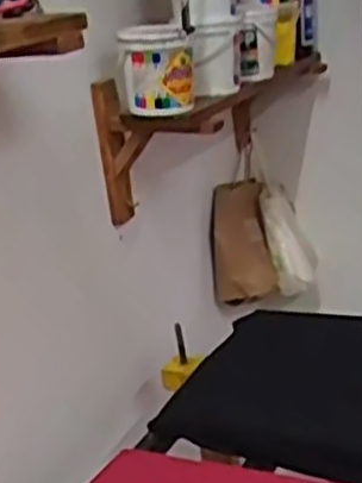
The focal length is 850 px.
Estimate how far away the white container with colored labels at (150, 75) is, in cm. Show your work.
Endpoints: (155, 24), (155, 116)
True size ≈ 14.3 cm
Apparent size = 116 - 24 = 92 px
Depth = focal length × true size / apparent size = 850 × 14.3 / 92 = 132.1 cm
